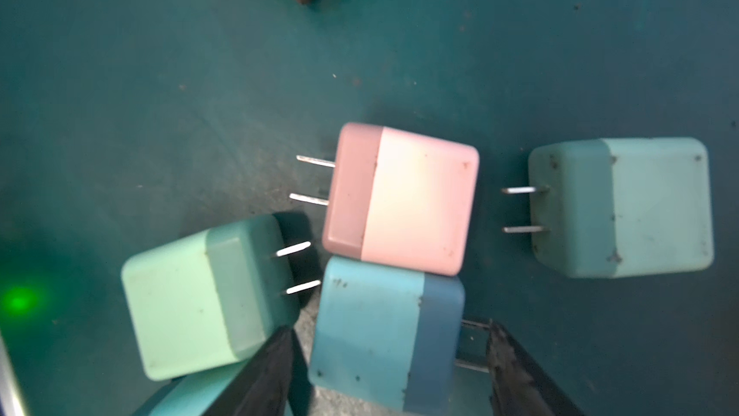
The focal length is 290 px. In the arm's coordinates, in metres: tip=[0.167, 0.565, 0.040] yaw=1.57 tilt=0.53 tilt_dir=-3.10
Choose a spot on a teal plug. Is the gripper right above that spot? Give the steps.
Teal plug: pixel (621, 195)
Spot straight below the gripper: (398, 352)
Offset right in the image ~ 0.070 m
Offset up in the image ~ 0.048 m
Image right, in the arm's axes = (cos(yaw), sin(yaw)) = (cos(1.57), sin(1.57)) = (0.001, 1.000)
Image up, in the arm's axes = (-sin(yaw), cos(yaw)) = (-1.000, 0.001)
Move = offset right * image right + offset up * image up = 0.070 * (0.001, 1.000) + 0.048 * (-1.000, 0.001) = (-0.048, 0.070) m
Goal = tip + move = (0.167, 0.565) + (-0.048, 0.070) = (0.119, 0.635) m
Distance to move = sqrt((-0.048)**2 + 0.070**2) = 0.085 m
Lined up (within 0.02 m)? 0.085 >= 0.02, so no
